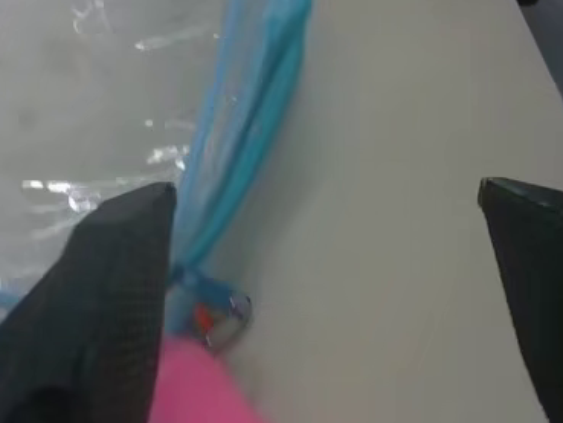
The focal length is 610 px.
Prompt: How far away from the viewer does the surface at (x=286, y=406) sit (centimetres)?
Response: About 15.1 cm.

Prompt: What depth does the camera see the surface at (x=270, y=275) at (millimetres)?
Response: About 174 mm.

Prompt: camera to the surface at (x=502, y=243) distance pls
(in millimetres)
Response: About 95 mm.

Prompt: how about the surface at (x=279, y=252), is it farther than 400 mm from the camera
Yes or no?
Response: No.

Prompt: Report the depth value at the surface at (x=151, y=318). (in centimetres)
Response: About 8.2 cm.

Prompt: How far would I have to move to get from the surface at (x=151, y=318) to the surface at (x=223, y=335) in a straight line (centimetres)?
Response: About 8.0 cm.

